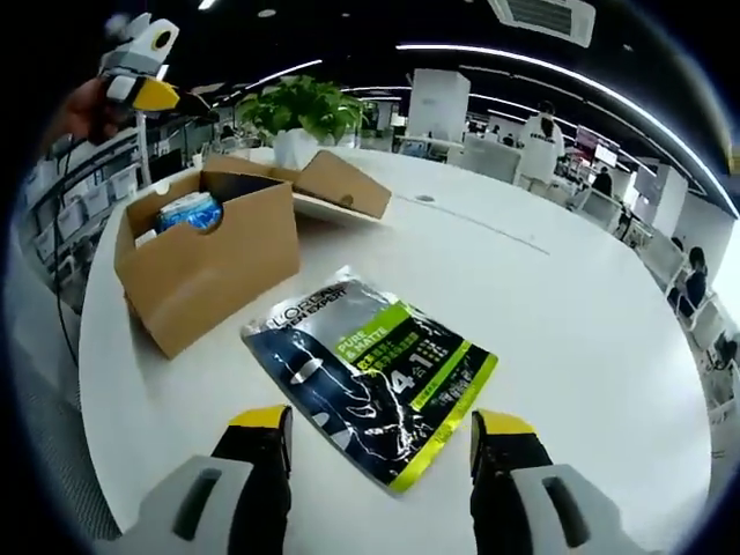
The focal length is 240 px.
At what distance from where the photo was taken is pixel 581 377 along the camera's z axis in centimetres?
14.9

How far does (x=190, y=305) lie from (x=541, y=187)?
293.0cm

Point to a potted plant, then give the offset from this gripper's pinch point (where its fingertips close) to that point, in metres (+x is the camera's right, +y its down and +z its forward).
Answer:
(303, 116), offset (-0.213, -0.524, 0.353)

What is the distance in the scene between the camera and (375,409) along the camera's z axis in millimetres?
129

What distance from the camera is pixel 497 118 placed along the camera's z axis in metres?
4.514

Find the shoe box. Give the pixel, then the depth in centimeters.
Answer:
[207, 260], 13.9 centimeters

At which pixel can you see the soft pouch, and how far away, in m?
(367, 372), 0.147 m

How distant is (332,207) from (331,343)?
0.276 metres

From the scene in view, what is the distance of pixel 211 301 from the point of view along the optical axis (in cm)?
15.5

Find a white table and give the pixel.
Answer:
(600, 346)

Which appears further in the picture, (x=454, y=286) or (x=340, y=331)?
(x=454, y=286)

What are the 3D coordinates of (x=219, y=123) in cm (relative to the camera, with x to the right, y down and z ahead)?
(-400.0, -429.4, 384.8)

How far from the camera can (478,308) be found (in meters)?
0.208

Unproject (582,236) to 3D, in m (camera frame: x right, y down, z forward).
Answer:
(0.508, -0.154, 0.451)

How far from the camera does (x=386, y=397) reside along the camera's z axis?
0.135 metres

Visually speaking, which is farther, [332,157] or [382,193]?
[382,193]

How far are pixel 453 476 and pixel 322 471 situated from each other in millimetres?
70

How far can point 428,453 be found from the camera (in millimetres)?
109

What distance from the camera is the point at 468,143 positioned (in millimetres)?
1461

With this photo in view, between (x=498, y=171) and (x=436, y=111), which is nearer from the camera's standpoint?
(x=498, y=171)

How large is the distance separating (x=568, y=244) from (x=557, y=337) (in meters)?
0.317
